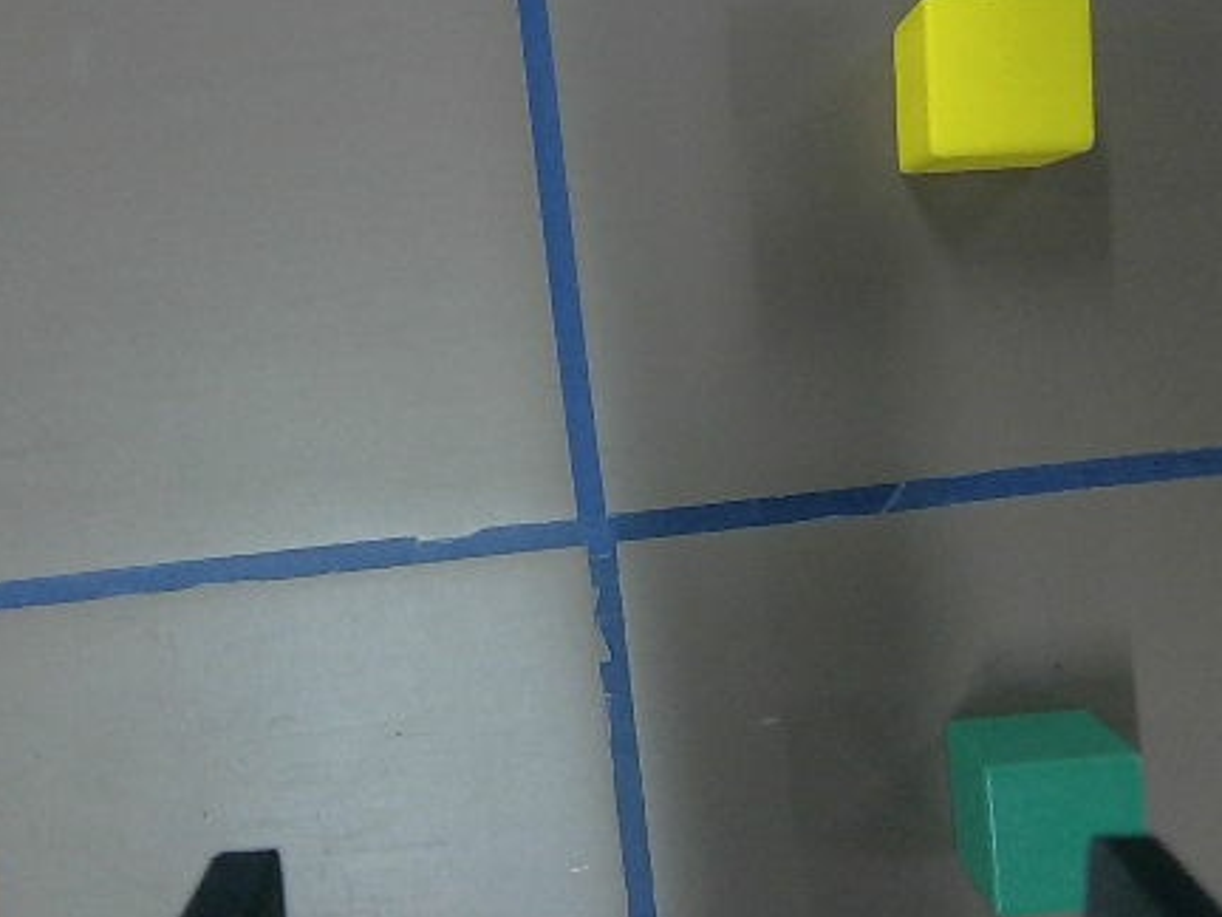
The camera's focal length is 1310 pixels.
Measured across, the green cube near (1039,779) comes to 6 centimeters.
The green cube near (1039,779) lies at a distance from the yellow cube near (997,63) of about 22 centimeters.
